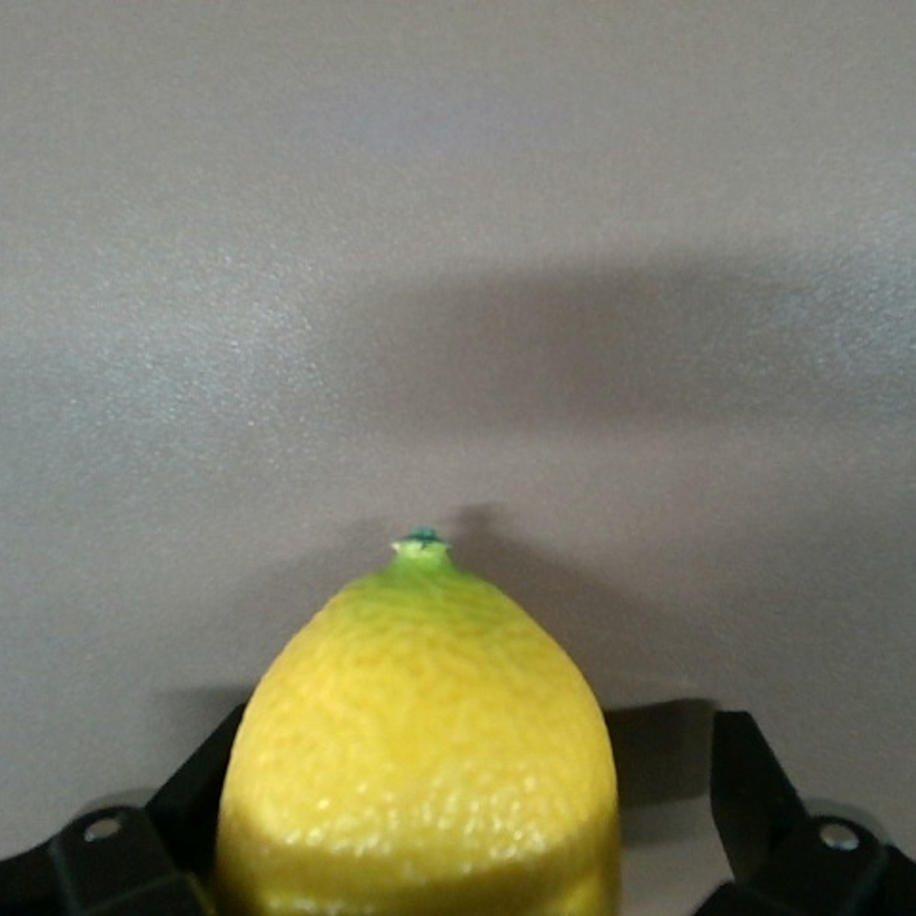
Say whether the lemon at <418, 766> is less than 0.04 meters from the pincer tips. (Y/N)
N
